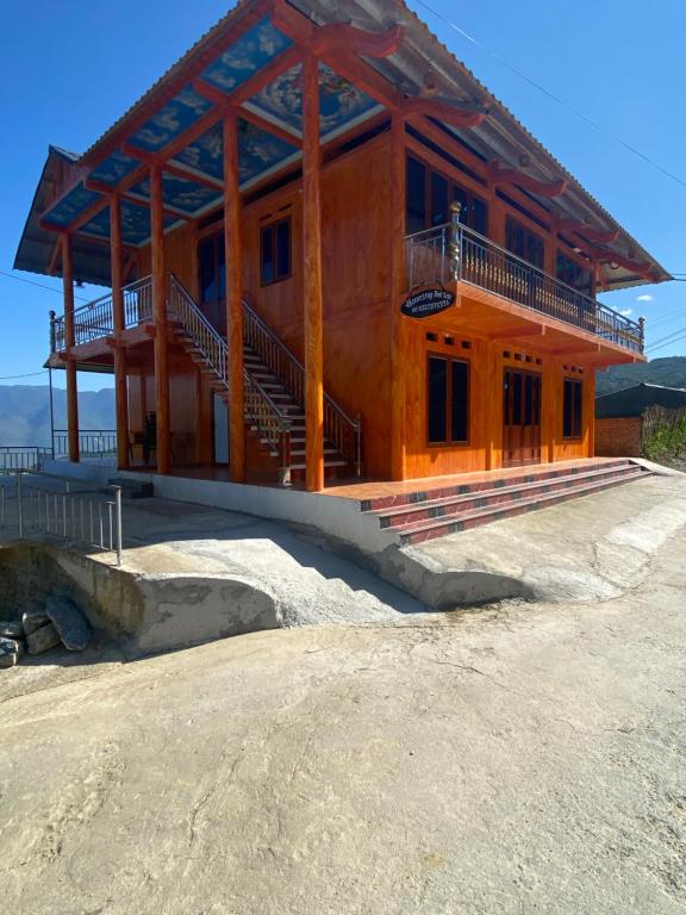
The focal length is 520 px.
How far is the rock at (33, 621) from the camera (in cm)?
558.2
